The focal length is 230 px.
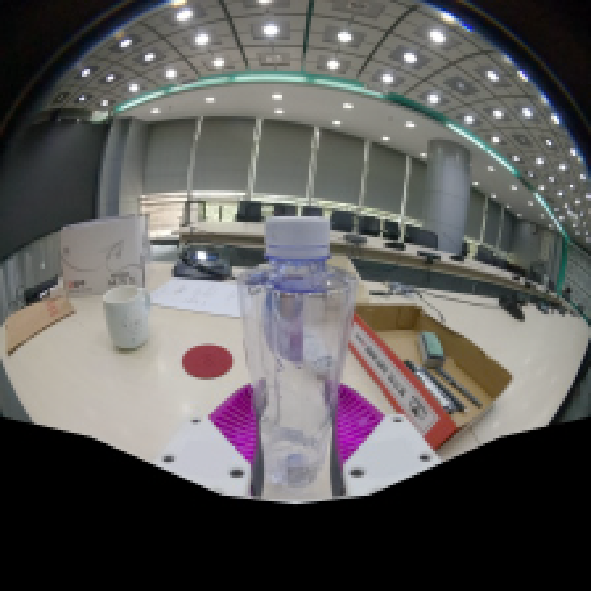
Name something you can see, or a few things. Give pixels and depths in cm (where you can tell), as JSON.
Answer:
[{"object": "red round coaster", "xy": [209, 362], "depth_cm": 36.0}, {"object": "white card stand", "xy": [104, 257], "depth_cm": 47.3}, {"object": "white table", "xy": [80, 383]}, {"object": "white cup", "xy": [127, 317], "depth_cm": 31.2}, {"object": "clear plastic water bottle", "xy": [296, 357]}]

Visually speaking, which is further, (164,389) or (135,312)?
(135,312)

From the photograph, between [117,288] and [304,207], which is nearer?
[117,288]

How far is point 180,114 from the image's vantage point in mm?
3323

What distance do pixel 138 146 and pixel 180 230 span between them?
154.29 inches

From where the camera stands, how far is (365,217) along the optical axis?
499.8 cm

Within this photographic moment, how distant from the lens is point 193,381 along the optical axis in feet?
1.03

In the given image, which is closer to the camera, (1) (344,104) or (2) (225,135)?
(1) (344,104)

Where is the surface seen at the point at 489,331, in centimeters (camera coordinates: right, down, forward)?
(67.8, 13.0, 58.4)

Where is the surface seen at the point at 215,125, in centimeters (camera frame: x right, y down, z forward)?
(-187.0, -385.7, 393.1)

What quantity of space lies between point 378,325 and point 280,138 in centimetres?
537.0

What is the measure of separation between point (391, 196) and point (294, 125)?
3156 millimetres

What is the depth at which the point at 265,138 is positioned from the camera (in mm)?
4337

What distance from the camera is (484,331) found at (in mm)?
580

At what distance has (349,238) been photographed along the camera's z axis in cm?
191.9

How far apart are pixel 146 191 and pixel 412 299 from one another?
570.0 centimetres

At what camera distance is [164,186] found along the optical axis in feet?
13.77

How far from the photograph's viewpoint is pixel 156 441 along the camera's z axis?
0.643 ft
